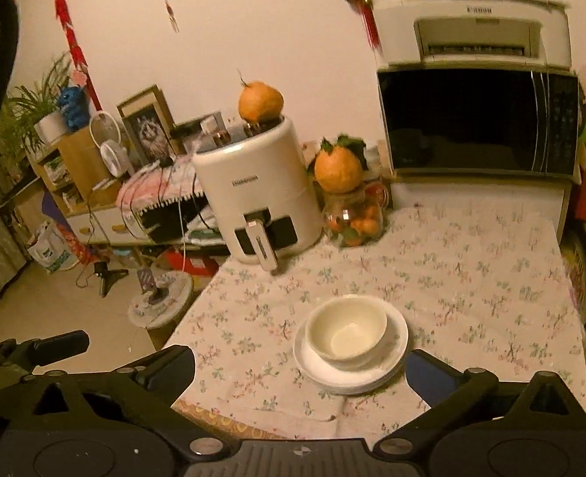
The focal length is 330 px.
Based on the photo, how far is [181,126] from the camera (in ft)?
4.157

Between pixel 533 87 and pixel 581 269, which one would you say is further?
pixel 581 269

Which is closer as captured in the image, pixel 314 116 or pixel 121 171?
pixel 314 116

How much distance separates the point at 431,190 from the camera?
0.767 metres

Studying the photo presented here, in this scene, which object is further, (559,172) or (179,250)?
(179,250)

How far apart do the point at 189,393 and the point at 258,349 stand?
0.493 feet

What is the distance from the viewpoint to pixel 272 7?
2.873 feet

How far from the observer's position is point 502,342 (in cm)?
41.7

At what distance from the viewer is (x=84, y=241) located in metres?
1.672

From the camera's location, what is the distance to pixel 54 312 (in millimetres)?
1596

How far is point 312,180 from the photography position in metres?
0.759

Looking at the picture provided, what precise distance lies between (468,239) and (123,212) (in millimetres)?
1319

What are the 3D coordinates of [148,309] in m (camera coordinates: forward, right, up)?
(1.005, -0.493, -0.230)

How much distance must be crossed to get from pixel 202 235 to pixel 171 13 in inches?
35.82

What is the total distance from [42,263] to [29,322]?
0.560 metres

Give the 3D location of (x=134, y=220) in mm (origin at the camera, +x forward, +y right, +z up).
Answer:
(1304, -691, 90)

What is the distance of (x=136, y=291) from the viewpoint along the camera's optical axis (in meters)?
1.454

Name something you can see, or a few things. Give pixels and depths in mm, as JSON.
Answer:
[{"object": "bowl", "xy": [347, 331], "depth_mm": 482}]
